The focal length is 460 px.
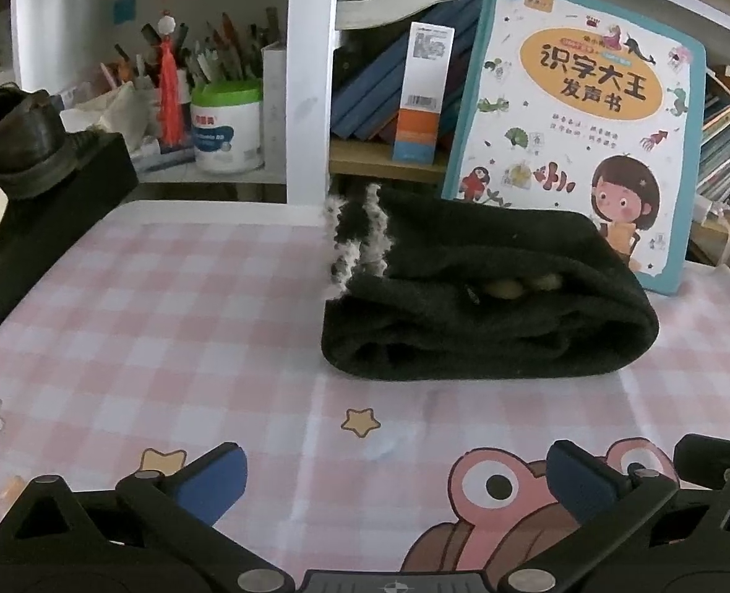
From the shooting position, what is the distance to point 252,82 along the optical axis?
0.478 metres

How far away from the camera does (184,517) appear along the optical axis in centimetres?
7.4

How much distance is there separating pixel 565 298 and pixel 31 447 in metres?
0.313

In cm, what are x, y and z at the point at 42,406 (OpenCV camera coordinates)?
(-19.5, 6.1, 22.2)

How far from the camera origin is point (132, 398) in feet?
0.773

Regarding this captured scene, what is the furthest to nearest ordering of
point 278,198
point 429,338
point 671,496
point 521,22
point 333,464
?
point 278,198 > point 521,22 > point 429,338 > point 333,464 > point 671,496

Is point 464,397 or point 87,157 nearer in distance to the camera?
point 464,397

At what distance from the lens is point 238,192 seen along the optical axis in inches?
19.35

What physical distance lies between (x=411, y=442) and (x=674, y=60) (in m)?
0.433

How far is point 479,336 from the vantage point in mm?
242

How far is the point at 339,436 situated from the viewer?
22.7cm

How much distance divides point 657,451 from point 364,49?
46.9cm

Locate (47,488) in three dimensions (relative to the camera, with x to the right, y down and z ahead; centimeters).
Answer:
(-6.9, 3.9, 7.5)

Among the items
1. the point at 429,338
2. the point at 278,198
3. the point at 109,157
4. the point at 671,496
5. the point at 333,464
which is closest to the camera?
the point at 671,496

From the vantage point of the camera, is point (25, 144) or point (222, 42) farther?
point (222, 42)

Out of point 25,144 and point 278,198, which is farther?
point 278,198

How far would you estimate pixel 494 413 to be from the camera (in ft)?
0.796

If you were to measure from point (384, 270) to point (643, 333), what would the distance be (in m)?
0.169

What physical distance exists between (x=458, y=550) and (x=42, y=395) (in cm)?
25.0

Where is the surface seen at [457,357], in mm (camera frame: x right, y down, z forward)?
(52, 34, 257)

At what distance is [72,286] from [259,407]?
207mm

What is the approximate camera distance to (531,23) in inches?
14.16

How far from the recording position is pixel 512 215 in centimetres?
28.5
